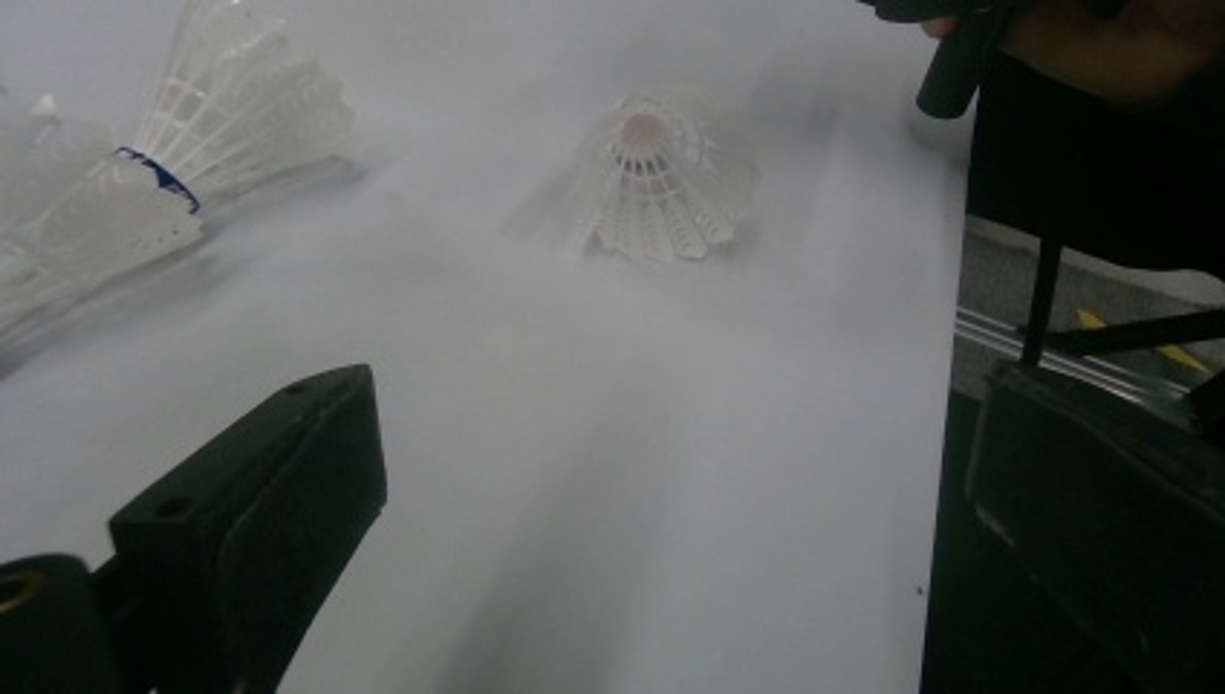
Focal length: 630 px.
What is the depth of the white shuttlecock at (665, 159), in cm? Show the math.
True size ≈ 6.4 cm
Endpoints: (665, 93), (665, 258)
Size in the image = 258 − 93 = 165 px
Depth = focal length × true size / size in the image = 630 × 6.4 / 165 = 24.4 cm
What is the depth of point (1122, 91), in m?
0.272
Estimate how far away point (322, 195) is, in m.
0.230
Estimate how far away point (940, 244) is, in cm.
26.8
